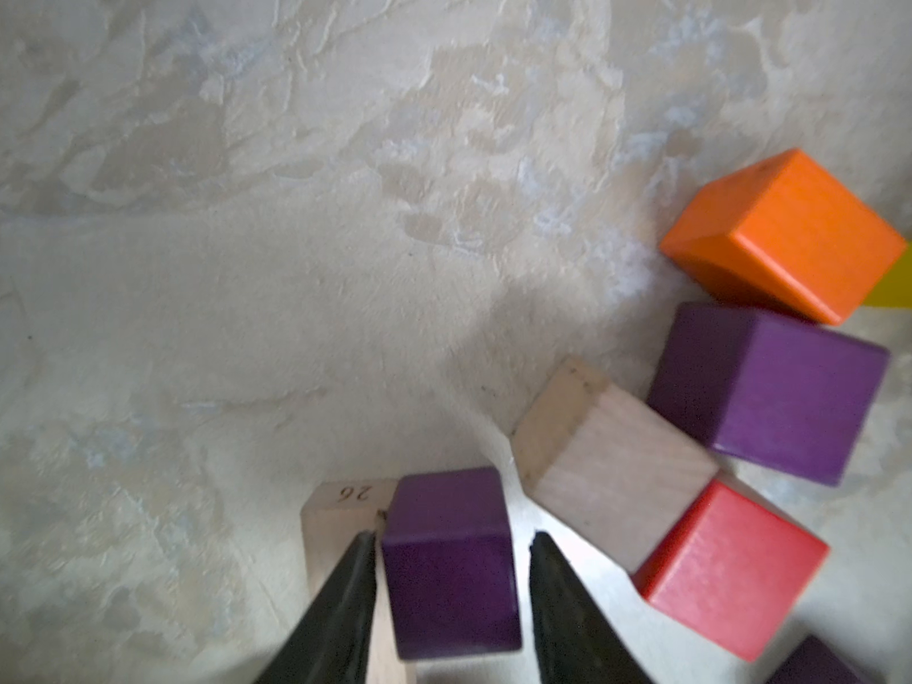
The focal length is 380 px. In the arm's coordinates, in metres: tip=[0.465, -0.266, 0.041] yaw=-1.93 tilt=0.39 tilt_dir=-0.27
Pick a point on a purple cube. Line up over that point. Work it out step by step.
Purple cube: pixel (450, 563)
Going straight down, the gripper lands at: (454, 548)
Gap right in the image: about 0.000 m
Gap up in the image: about 0.004 m
Image right, in the arm's axes = (cos(yaw), sin(yaw)) = (cos(-1.93), sin(-1.93)) = (-0.352, -0.936)
Image up, in the arm's axes = (-sin(yaw), cos(yaw)) = (0.936, -0.352)
Move = gap right * image right + gap up * image up = 0.000 * (-0.352, -0.936) + 0.004 * (0.936, -0.352) = (0.004, -0.001) m
New position = tip + move = (0.465, -0.266) + (0.004, -0.001) = (0.469, -0.267) m
Length of the move = sqrt(0.004^2 + (-0.001)^2) = 0.004 m
Already lined up (within 0.02 m)? 0.004 < 0.02, so yes
